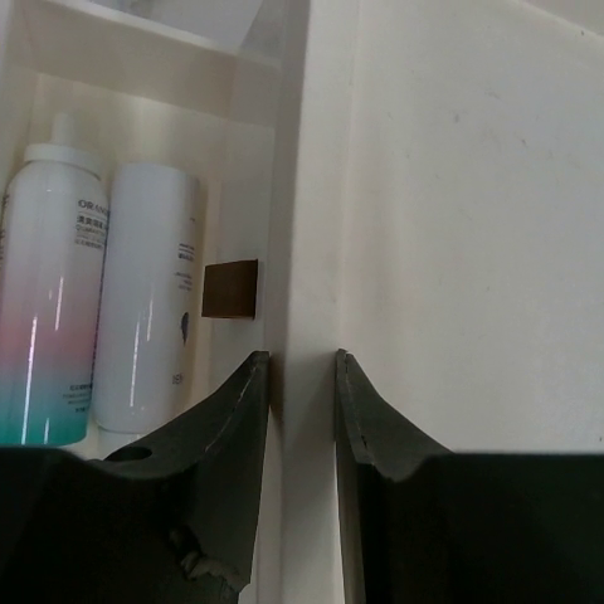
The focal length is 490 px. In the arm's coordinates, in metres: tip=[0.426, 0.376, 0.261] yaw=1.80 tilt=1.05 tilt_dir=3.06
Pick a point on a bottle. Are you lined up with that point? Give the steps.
Bottle: at (42, 334)
Where the gripper would land if lowered vertically: (302, 364)
Offset right in the picture ≈ -0.073 m
Offset up in the picture ≈ 0.011 m
Picture right, in the arm's axes = (cos(yaw), sin(yaw)) = (cos(1.80), sin(1.80)) = (-0.227, 0.974)
Picture up, in the arm's axes = (-sin(yaw), cos(yaw)) = (-0.974, -0.227)
Move = offset right × picture right + offset up × picture up = -0.073 × (-0.227, 0.974) + 0.011 × (-0.974, -0.227) = (0.006, -0.074) m
Target = tip + move = (0.426, 0.376) + (0.006, -0.074) = (0.432, 0.302) m
Distance to move = √(0.006² + (-0.074)²) = 0.074 m
Lined up (within 0.02 m)? 0.074 ≥ 0.02, so no
